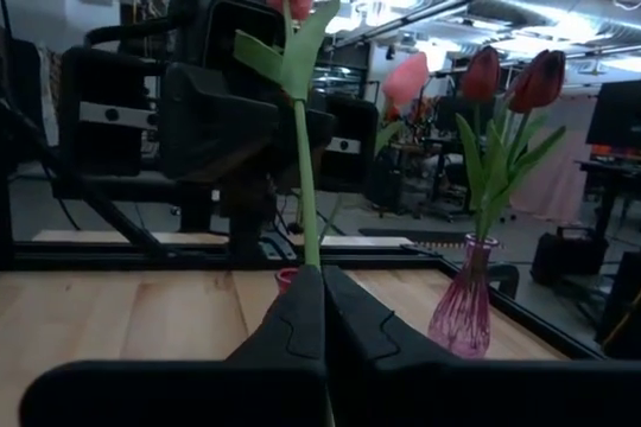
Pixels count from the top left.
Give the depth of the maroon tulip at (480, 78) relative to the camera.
365 mm
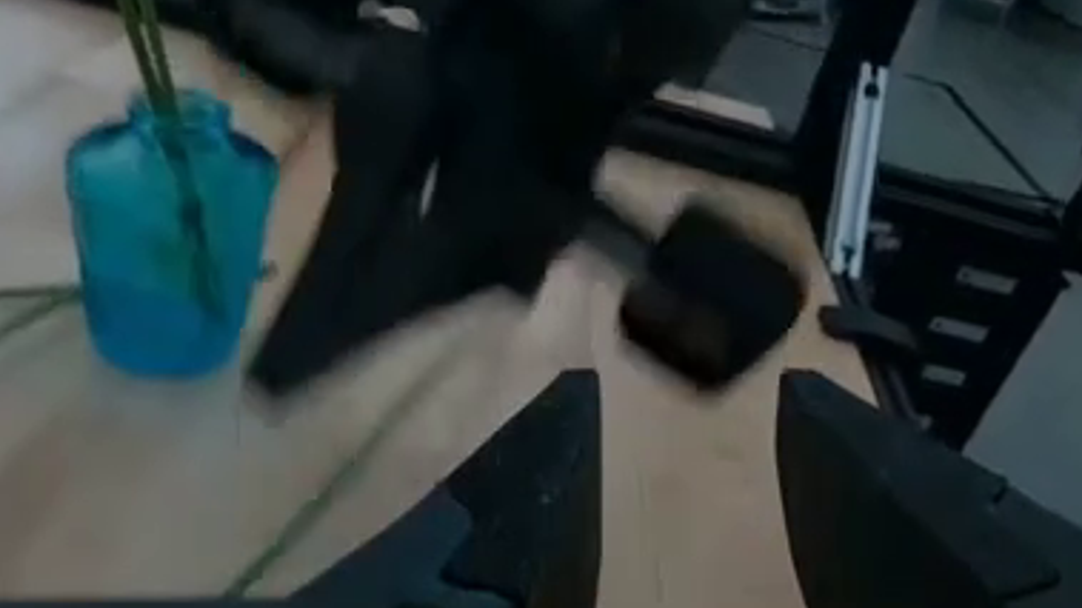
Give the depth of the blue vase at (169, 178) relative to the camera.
318 mm
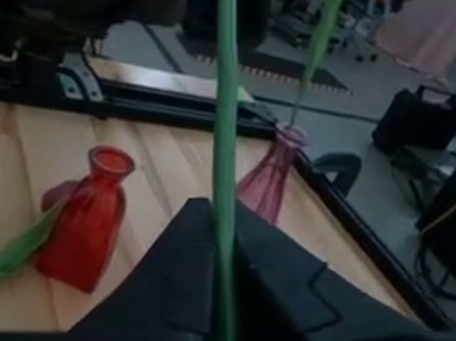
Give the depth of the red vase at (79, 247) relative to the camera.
425 mm
